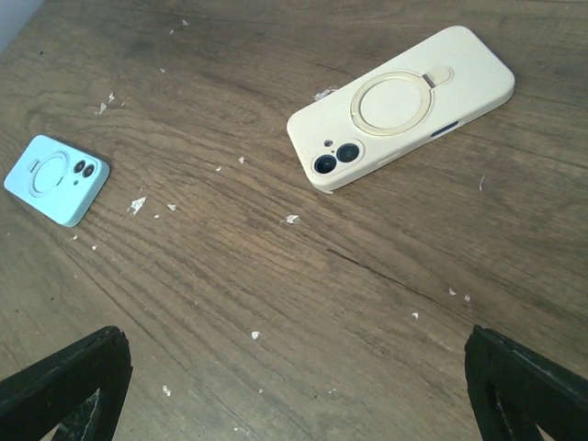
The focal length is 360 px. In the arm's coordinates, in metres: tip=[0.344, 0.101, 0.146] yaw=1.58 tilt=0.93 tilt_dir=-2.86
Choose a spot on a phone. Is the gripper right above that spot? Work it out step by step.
Phone: pixel (447, 80)
Going straight down, the gripper lands at: (375, 371)
Offset right in the image ≈ 0.070 m
Offset up in the image ≈ 0.184 m
Image right, in the arm's axes = (cos(yaw), sin(yaw)) = (cos(1.58), sin(1.58)) = (-0.009, 1.000)
Image up, in the arm's axes = (-sin(yaw), cos(yaw)) = (-1.000, -0.009)
Move = offset right × image right + offset up × image up = 0.070 × (-0.009, 1.000) + 0.184 × (-1.000, -0.009) = (-0.185, 0.068) m
Goal = tip + move = (0.344, 0.101) + (-0.185, 0.068) = (0.159, 0.169) m
Length of the move = √((-0.185)² + 0.068²) = 0.197 m
Lined up (within 0.02 m)? 0.197 ≥ 0.02, so no
